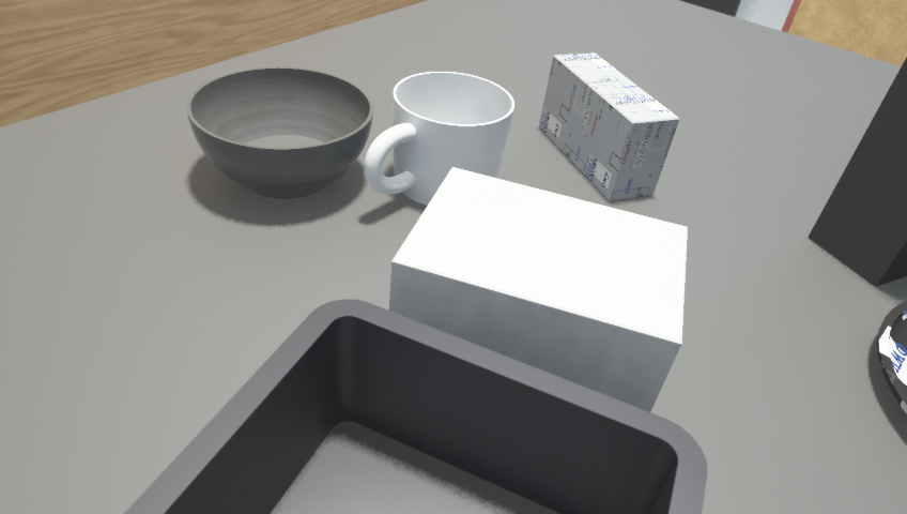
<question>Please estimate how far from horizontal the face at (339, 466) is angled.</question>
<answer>0°</answer>
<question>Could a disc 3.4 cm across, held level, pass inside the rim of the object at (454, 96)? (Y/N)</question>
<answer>Y</answer>
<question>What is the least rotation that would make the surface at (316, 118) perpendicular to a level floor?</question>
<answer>32°</answer>
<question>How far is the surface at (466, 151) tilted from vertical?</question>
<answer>2°</answer>
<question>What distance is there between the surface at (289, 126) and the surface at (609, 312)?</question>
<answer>27.1 cm</answer>
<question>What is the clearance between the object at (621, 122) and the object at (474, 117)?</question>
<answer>6.0 cm</answer>
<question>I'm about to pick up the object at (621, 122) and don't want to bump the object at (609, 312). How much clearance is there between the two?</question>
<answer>11.6 cm</answer>
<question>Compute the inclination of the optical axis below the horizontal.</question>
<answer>38°</answer>
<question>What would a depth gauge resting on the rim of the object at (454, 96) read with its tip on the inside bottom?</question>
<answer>4.8 cm</answer>
